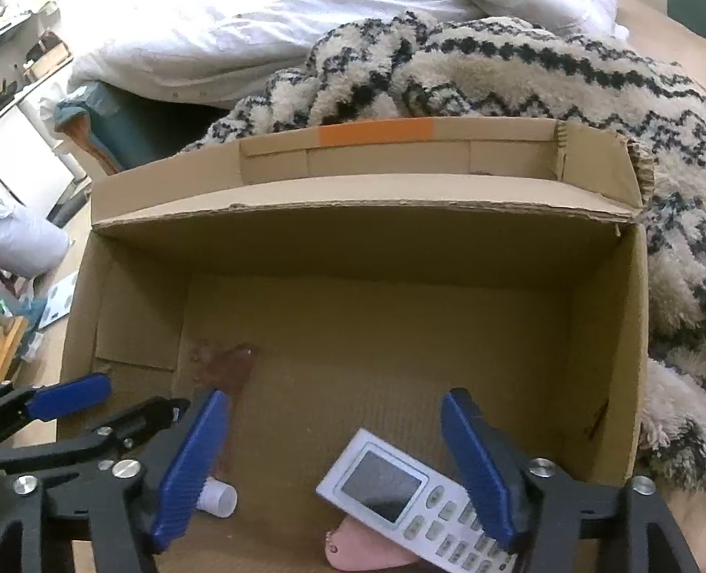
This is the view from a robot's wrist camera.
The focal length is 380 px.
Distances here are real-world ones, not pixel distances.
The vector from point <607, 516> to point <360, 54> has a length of 369 millimetres.
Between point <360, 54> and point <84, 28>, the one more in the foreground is point <360, 54>.
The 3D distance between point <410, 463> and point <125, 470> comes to 150 millimetres.
